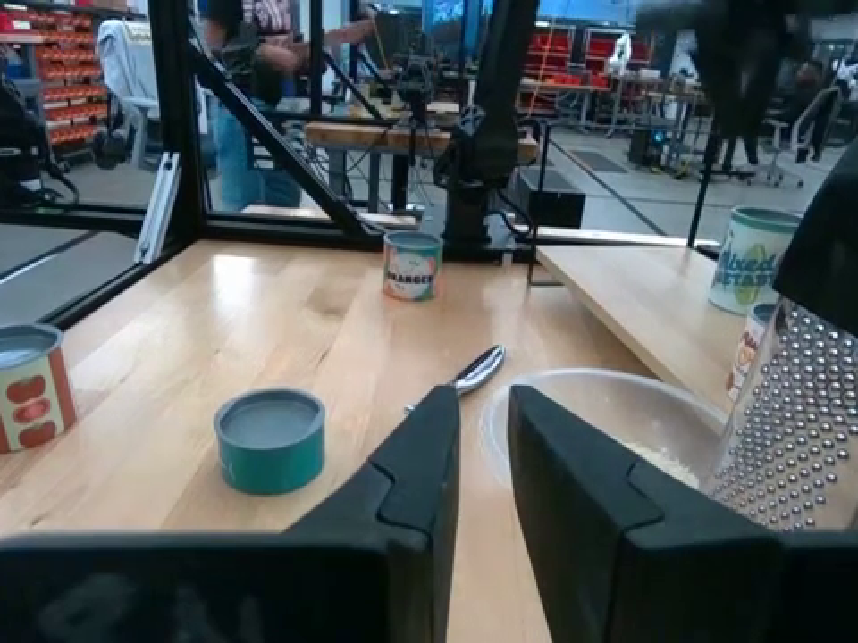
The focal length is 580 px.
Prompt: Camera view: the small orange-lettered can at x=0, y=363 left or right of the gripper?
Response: left

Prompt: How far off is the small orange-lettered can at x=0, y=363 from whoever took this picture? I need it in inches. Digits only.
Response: 13.4

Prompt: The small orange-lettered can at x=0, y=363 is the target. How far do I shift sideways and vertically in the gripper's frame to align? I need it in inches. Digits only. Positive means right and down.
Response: (-10.5, 3.4)

